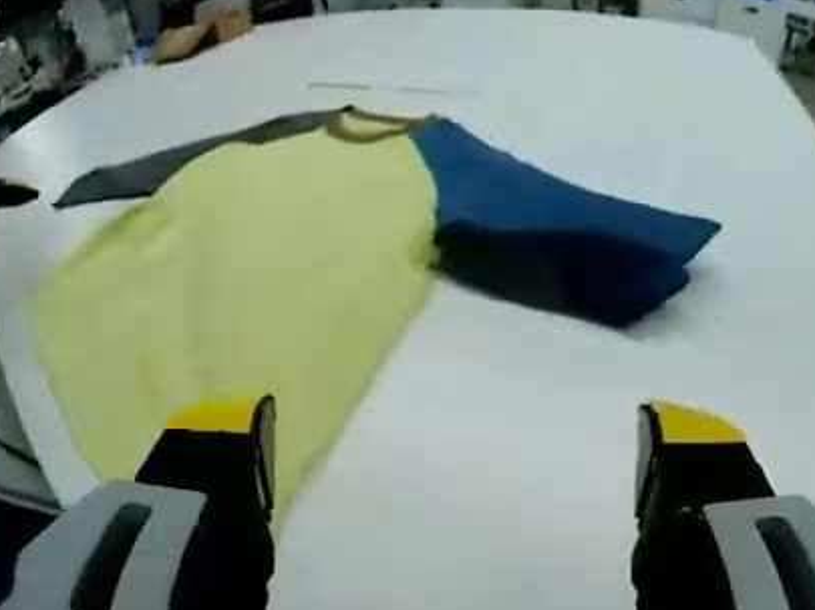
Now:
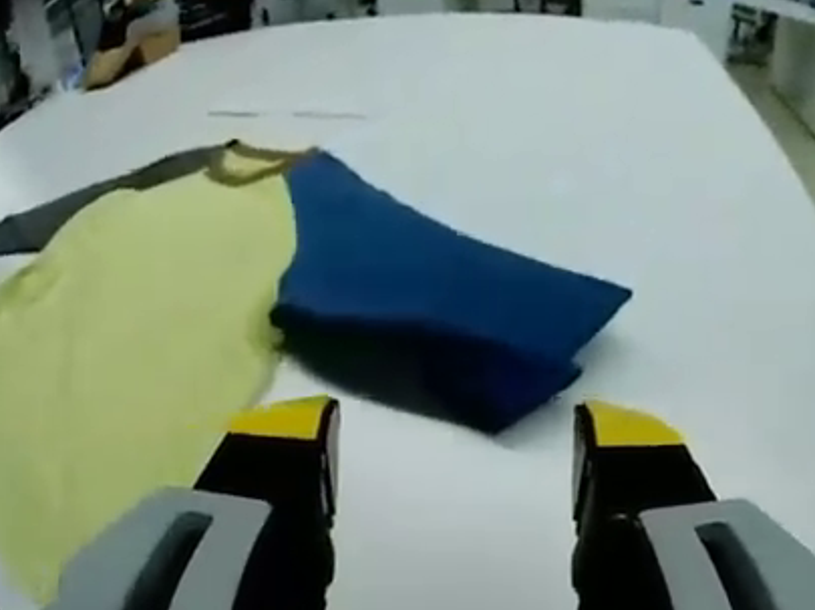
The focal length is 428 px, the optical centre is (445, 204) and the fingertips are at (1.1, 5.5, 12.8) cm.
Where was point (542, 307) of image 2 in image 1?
[652, 234]
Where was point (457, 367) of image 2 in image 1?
[591, 277]
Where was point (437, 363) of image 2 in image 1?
[575, 275]
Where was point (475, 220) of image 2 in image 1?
[582, 176]
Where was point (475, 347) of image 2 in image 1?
[607, 258]
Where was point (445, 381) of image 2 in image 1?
[581, 289]
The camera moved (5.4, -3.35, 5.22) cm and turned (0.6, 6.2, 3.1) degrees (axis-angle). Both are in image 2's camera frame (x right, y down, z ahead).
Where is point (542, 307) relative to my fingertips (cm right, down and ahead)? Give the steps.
Same point in image 1: (652, 234)
Lens distortion: large, but it has little effect on this depth
With the camera's turn undone = (652, 234) rotated by (-0.6, -6.2, -3.1) degrees = (599, 228)
Parallax in y = 228 - 307 = -79 px
Pixels from centre = 228 - 204 = 24 px
Depth = (focal length · move down - pixels from centre · move ahead) / parallax = (428 · (-3.35) - 24 · 5.22) / (-79) = (-1433.8 - 125.28) / (-79) = -1559.08 / (-79) = 19.7 cm
Right of the camera ≈ 4.6 cm
Down from the camera ≈ 4.9 cm
Offset = (right, down, depth) - fingertips = (4.6, 4.9, 19.7) - (1.1, 5.5, 12.8) = (3.5, -0.6, 6.9) cm
Would closing now pinch that exact spot? no
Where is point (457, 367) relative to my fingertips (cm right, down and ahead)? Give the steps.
Same point in image 1: (591, 277)
Lens distortion: small
With the camera's turn undone = (591, 277) rotated by (-0.6, -6.2, -3.1) degrees = (545, 273)
Parallax in y = 273 - 367 = -94 px
Pixels from centre = 273 - 204 = 69 px
Depth = (focal length · move down - pixels from centre · move ahead) / parallax = (428 · (-3.35) - 69 · 5.22) / (-94) = (-1433.8 - 360.18) / (-94) = -1793.98 / (-94) = 19.1 cm
Right of the camera ≈ 0.6 cm
Down from the camera ≈ 7.6 cm
Offset = (right, down, depth) - fingertips = (0.6, 7.6, 19.1) - (1.1, 5.5, 12.8) = (-0.5, 2.1, 6.3) cm
Would closing now pinch that exact spot? no
